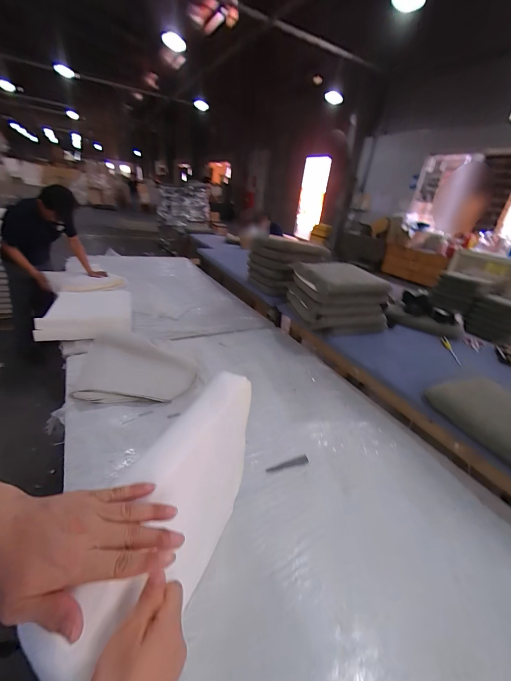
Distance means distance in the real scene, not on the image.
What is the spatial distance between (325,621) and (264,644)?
133 mm

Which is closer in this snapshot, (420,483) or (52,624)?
(52,624)

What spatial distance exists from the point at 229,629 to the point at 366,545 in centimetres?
38.4

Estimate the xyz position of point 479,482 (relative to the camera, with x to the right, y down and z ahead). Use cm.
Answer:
(78.3, 49.5, 100.8)

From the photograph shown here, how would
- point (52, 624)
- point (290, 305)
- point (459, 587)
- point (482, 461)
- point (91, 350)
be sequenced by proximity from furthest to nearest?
1. point (290, 305)
2. point (91, 350)
3. point (482, 461)
4. point (459, 587)
5. point (52, 624)

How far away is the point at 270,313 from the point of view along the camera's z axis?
6.603ft

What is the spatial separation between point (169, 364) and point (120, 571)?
1154 mm

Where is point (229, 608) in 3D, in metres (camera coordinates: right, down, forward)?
(-0.055, 0.571, 0.614)

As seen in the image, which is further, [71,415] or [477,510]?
[71,415]

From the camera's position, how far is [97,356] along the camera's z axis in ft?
4.639

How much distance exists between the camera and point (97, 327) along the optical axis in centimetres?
155.3

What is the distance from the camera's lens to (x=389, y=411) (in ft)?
4.177

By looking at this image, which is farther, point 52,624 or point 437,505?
point 437,505

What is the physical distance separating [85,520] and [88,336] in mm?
1408

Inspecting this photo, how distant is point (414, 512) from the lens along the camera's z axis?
0.842 m

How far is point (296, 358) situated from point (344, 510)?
0.838 meters

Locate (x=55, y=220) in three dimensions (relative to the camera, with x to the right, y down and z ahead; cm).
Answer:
(-147.3, -88.1, 212.6)

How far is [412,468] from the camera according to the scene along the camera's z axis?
96.6 cm

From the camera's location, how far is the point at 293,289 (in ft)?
6.114

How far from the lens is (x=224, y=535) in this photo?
2.416 ft

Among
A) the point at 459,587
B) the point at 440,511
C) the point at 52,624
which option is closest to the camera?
the point at 52,624

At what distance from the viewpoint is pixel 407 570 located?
71.5 centimetres

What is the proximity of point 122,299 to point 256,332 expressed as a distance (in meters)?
0.941
